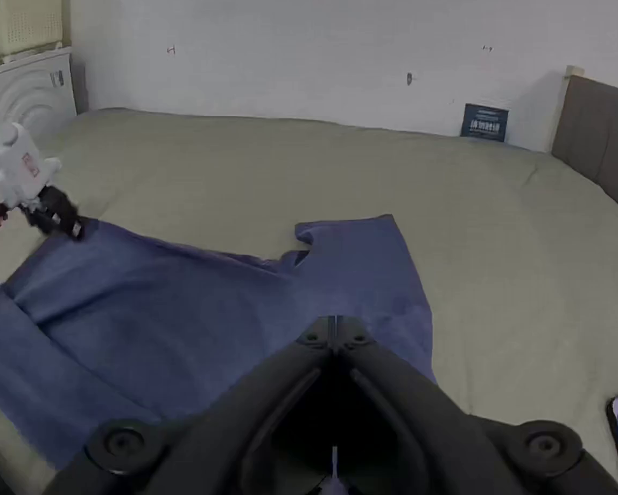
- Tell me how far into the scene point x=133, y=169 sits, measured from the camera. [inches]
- 26.2 inches.
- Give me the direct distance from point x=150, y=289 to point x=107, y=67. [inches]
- 55.4 inches.
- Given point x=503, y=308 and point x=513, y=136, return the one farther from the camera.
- Point x=513, y=136.
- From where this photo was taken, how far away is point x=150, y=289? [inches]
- 15.0 inches.
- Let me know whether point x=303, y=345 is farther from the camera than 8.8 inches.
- No.
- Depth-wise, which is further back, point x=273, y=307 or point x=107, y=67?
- Point x=107, y=67.
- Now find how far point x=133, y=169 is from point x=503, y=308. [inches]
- 31.7 inches.
